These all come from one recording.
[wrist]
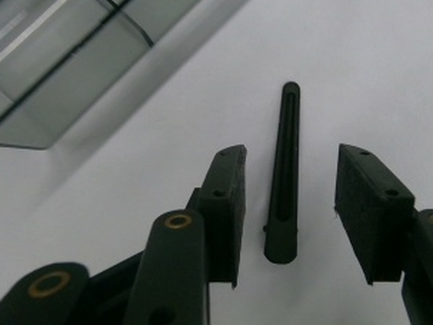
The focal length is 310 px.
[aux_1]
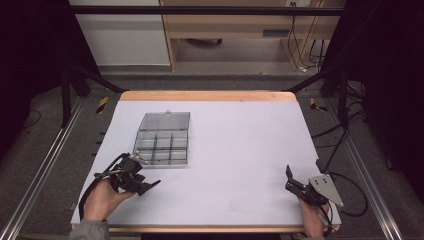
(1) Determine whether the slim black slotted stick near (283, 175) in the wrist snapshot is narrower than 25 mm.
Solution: Yes
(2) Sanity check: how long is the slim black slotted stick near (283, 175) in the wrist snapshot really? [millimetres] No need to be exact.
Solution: About 79 mm, I think.
